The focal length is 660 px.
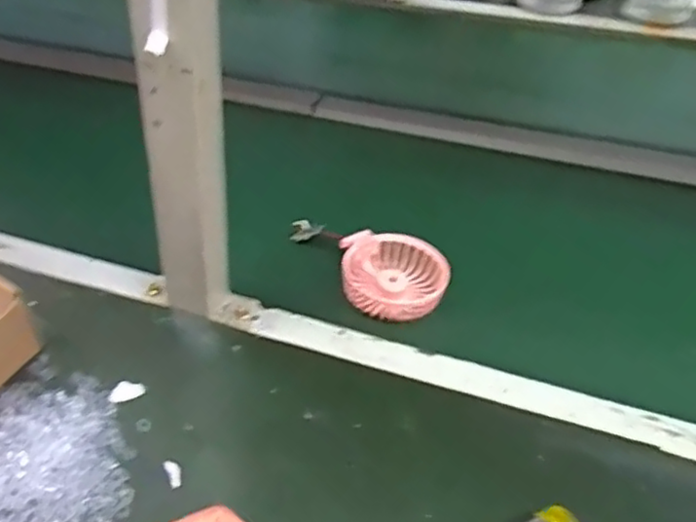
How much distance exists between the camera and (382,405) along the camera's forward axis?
0.489 metres

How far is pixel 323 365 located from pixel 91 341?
0.189 metres

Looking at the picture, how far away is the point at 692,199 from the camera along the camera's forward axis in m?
0.819

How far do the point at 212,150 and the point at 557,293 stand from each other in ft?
1.691

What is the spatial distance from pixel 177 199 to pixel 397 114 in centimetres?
44.6

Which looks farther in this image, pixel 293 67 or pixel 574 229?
pixel 293 67

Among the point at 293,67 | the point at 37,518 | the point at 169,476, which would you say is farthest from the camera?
the point at 293,67

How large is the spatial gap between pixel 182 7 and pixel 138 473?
30.9 centimetres

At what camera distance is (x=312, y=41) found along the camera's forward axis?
1175mm

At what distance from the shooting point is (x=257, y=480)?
0.448 m

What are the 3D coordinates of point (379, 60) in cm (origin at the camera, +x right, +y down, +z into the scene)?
(4.8, -35.8, 119.9)

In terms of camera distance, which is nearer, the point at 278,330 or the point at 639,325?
the point at 278,330

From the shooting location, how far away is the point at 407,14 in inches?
44.79

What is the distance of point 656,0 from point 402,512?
0.937 m

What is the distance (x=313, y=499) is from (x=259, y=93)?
0.501 m

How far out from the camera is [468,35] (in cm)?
114.4

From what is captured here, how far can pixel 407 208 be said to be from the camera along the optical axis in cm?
85.5

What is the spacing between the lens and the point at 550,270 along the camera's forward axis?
2.772 feet

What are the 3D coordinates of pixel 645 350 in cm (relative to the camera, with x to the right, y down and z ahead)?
(32.4, 9.9, 80.8)

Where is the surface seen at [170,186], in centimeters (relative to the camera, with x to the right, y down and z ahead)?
(-13.2, -5.5, 47.0)

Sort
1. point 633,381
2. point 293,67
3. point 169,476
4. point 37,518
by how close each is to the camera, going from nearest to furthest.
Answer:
point 37,518, point 169,476, point 633,381, point 293,67

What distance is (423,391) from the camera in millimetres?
491

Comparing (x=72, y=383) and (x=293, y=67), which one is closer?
(x=72, y=383)
